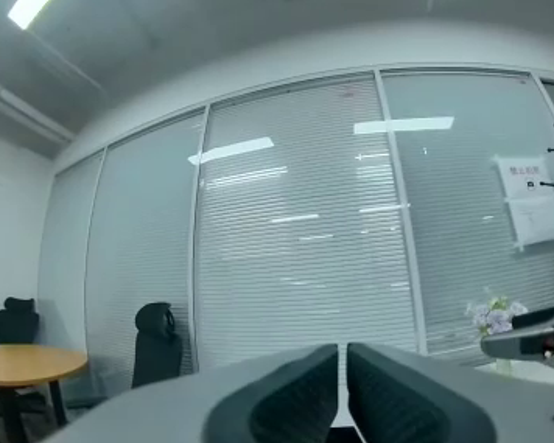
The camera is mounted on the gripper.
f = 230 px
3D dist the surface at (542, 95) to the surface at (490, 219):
0.984 meters.
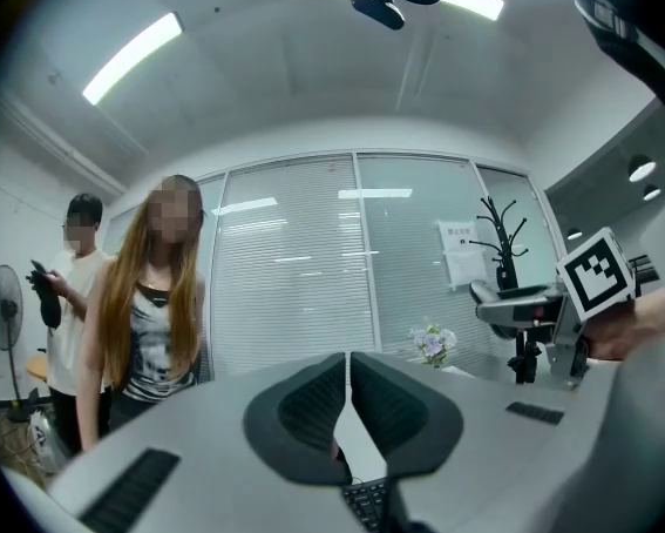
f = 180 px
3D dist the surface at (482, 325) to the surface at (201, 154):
2.804 meters.
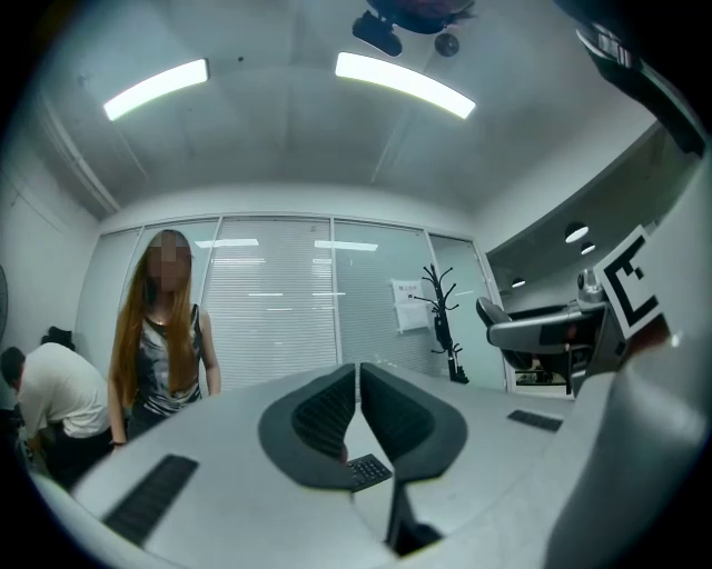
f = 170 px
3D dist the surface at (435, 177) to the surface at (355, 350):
2.762 meters.
